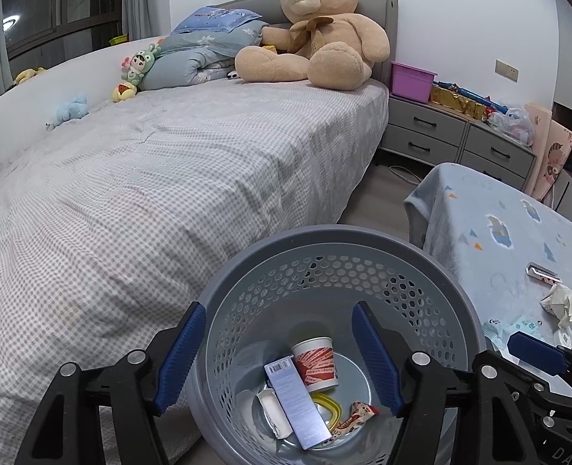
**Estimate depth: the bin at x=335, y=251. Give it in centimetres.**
approx. 28.4 centimetres

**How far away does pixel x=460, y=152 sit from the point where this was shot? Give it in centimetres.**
approx. 110.5 centimetres

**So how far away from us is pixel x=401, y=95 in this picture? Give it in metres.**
approx. 1.108 metres

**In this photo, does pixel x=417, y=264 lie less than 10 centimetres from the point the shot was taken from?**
no

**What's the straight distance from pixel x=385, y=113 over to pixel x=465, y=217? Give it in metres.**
approx. 0.992 metres

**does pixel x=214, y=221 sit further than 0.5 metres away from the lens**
no

